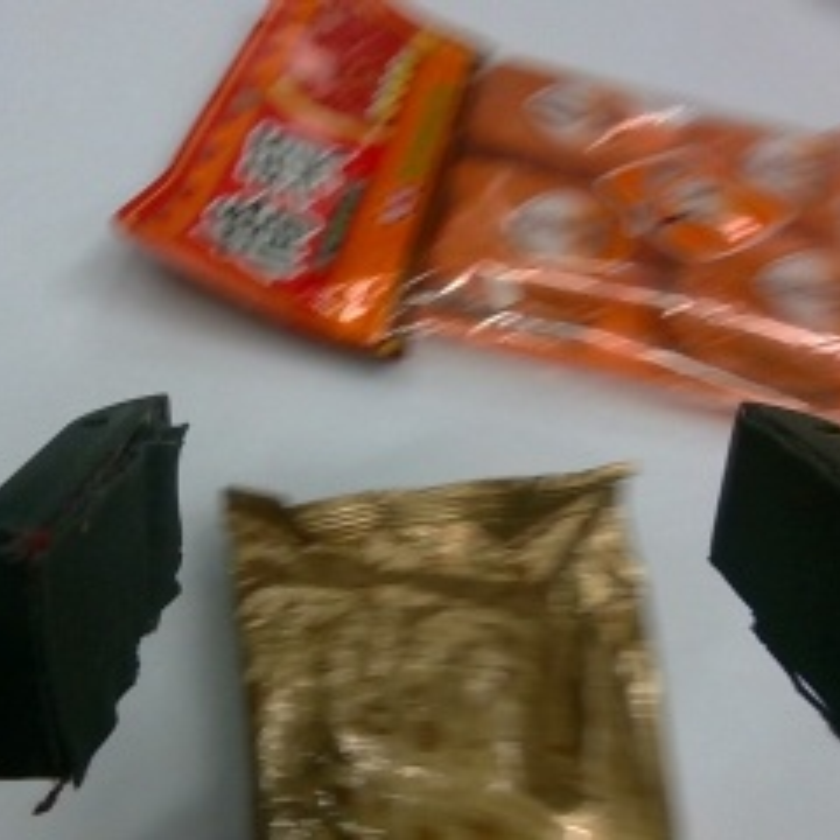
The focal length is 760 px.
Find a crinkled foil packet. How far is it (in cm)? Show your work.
Pixel: (453, 684)
Edges: (246, 678), (651, 651)
Apparent size = √((651 - 246)² + (678 - 651)²) = 406 px
Real size ≈ 8.1 cm
Distance from the camera = focal length × real size / apparent size = 760 × 8.1 / 406 = 15.2 cm
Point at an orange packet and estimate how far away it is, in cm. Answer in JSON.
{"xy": [281, 208], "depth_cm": 23.9}
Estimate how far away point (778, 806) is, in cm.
16.5
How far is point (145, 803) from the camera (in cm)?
14.7
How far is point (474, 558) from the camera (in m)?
0.164
